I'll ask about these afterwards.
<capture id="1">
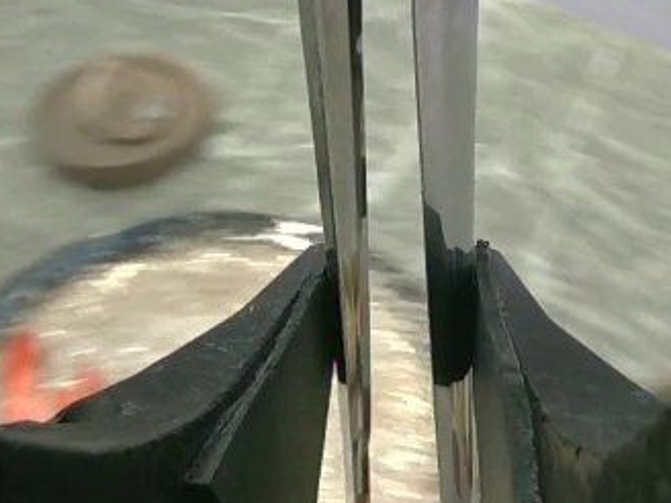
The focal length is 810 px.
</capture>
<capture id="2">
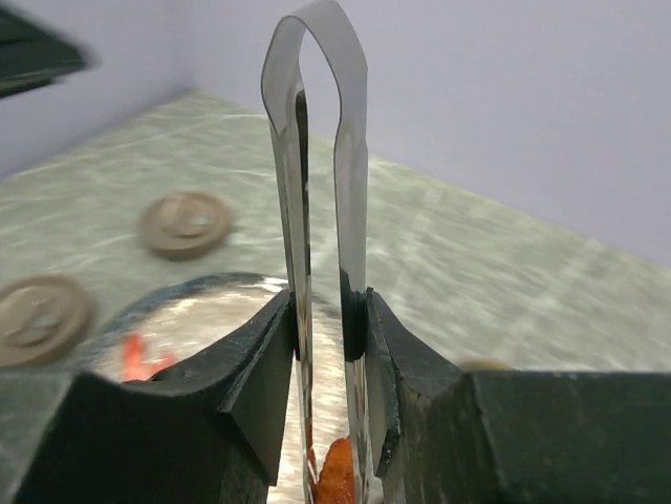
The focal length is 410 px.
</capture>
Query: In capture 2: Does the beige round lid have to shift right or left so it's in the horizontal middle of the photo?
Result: right
